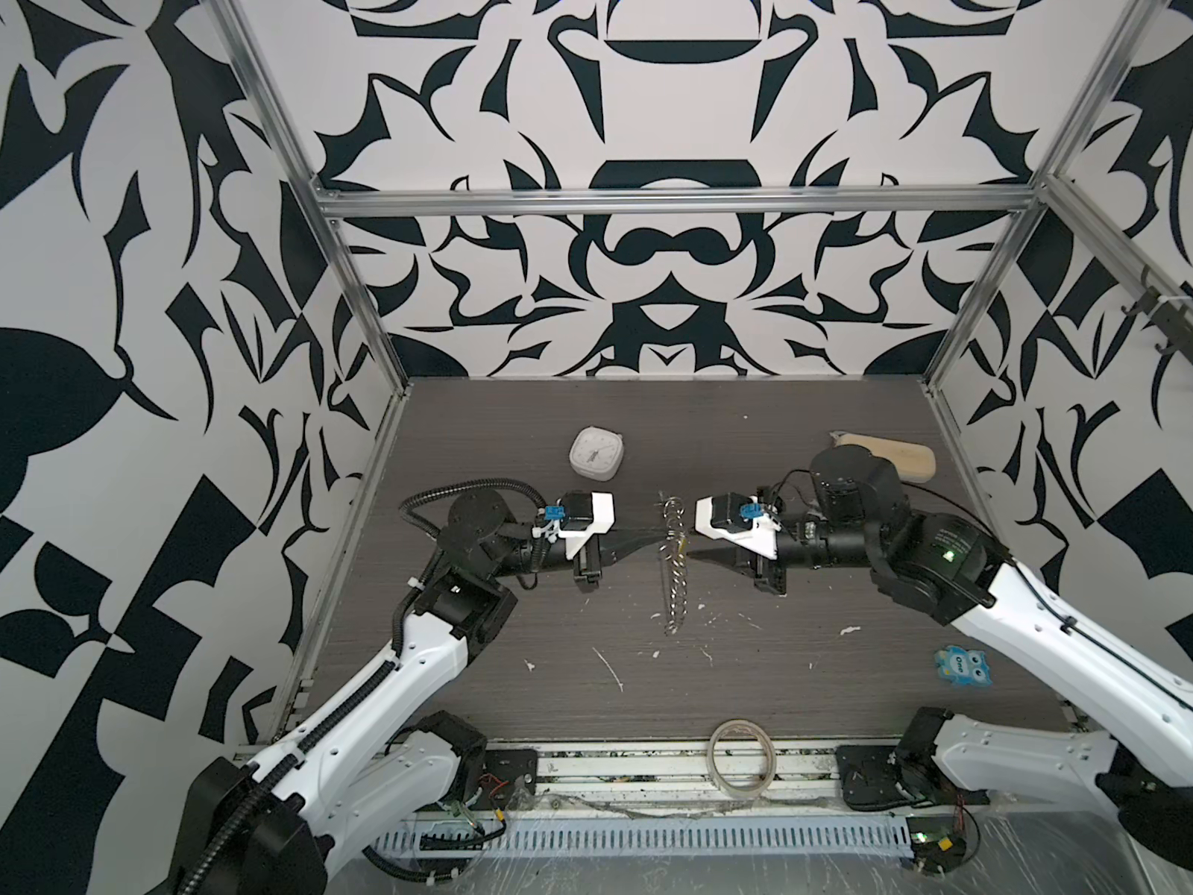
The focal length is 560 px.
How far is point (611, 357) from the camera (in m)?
1.228
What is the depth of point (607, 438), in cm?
107.3
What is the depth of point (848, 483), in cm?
48.1
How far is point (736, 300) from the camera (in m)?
1.137
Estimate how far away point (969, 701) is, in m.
0.831
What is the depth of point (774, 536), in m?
0.554
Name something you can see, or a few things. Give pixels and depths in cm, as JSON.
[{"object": "blue owl toy", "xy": [971, 669], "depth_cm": 83.3}, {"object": "white square timer", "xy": [596, 453], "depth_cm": 106.4}]
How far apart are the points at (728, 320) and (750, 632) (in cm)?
61.4
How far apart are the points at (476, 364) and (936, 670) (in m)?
1.036
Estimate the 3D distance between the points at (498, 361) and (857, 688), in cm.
93.0
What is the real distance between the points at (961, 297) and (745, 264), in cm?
44.5
